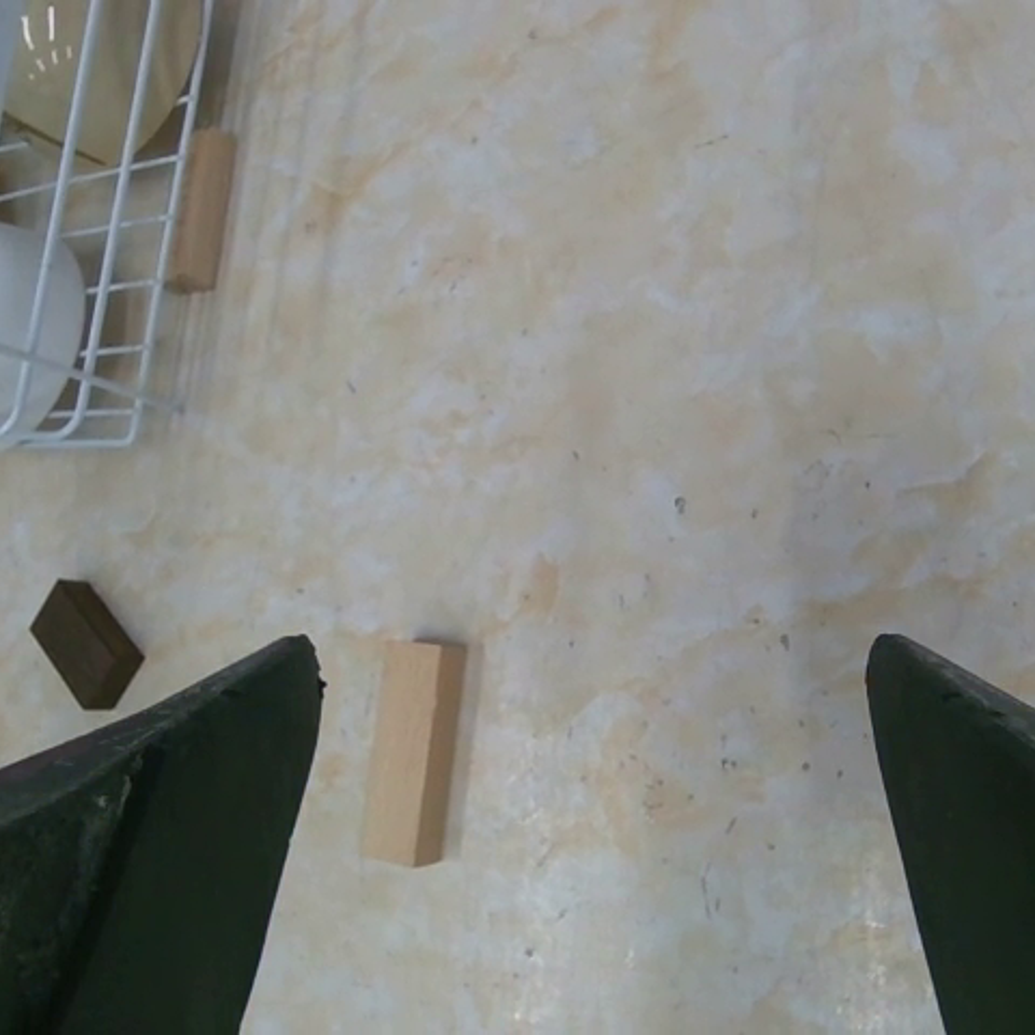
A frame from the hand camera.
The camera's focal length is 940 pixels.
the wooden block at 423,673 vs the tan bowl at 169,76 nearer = wooden block
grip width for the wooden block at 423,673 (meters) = 0.028
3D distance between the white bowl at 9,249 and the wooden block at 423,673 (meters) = 0.277
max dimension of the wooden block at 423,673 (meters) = 0.074
